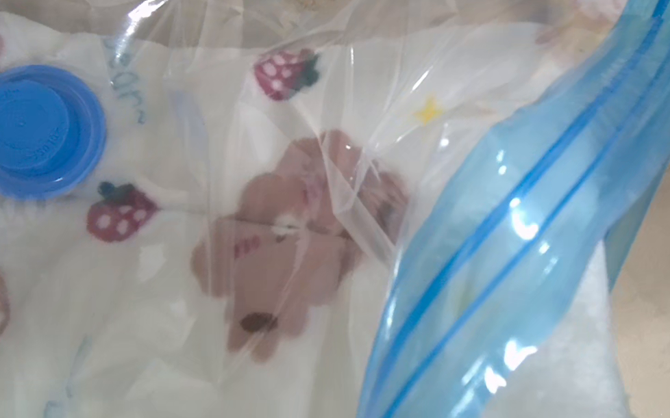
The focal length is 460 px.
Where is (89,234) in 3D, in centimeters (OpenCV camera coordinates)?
(-10.8, 1.1, 21.0)

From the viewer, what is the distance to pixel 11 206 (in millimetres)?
207

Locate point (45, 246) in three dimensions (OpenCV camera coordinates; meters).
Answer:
(-0.123, 0.015, 0.205)

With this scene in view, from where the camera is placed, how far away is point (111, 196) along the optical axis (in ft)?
0.709

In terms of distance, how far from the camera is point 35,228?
0.207m

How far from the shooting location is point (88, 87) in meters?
0.224

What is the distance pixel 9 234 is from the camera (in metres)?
0.203

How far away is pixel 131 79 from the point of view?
0.772ft

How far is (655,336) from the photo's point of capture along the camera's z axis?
0.266 metres

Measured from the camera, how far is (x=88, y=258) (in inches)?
8.14

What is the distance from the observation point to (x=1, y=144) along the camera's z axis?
0.204 metres
